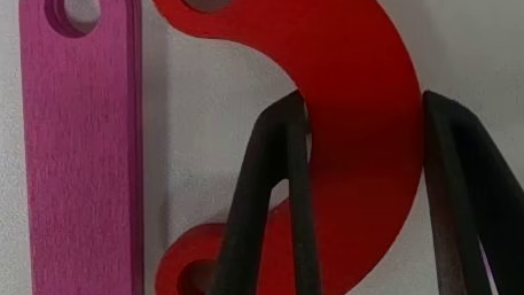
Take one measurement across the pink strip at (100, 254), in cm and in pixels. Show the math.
Physical size ≈ 1.8 cm
Edge pixels: (33, 255), (141, 254)
Size in pixels = √((141 − 33)² + (255 − 254)²) = 108 px
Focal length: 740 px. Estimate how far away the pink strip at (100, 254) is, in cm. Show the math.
Distance from the camera = focal length × physical size ÷ size in pixels = 740 × 1.8 ÷ 108 = 12.3 cm
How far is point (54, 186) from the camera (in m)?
0.119
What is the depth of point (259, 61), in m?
0.117
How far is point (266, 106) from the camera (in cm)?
11.8
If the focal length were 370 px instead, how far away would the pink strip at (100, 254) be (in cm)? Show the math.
Distance from the camera = focal length × physical size ÷ size in pixels = 370 × 1.8 ÷ 108 = 6.2 cm
